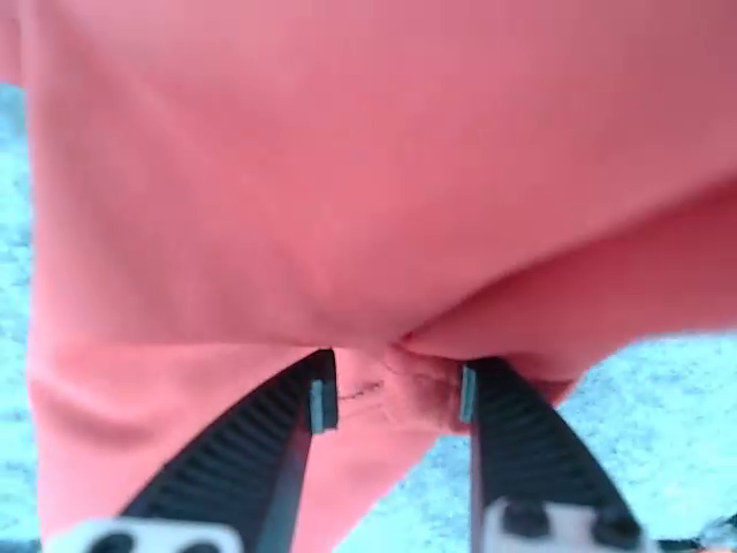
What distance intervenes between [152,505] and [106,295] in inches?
2.08

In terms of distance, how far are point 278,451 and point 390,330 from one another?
0.146 feet

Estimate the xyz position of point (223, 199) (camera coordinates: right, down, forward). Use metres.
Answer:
(-0.031, -0.017, 0.112)

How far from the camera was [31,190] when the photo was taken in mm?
108

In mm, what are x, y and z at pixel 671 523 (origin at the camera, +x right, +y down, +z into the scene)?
(129, 104, 219)

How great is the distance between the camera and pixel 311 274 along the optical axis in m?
0.12

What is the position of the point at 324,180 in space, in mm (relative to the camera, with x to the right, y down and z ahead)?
(-9, -21, 112)

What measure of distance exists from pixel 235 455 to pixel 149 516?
18 millimetres

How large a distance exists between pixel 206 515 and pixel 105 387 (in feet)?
0.20

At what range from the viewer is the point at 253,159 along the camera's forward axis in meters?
0.11

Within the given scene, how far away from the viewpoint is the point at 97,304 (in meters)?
0.12

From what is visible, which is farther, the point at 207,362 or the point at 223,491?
the point at 207,362

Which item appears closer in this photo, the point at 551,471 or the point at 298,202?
the point at 551,471

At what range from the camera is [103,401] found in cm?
13.0

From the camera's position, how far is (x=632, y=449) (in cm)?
18.6

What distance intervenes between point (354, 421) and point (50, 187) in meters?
0.09

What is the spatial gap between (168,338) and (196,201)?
36 mm

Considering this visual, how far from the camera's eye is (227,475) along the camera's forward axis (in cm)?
8.9

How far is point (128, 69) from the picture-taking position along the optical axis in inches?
3.80

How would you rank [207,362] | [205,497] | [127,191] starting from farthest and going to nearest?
[207,362] > [127,191] > [205,497]

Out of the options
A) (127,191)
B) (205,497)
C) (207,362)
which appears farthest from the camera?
(207,362)

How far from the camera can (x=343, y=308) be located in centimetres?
12.6

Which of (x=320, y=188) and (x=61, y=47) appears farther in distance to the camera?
(x=320, y=188)
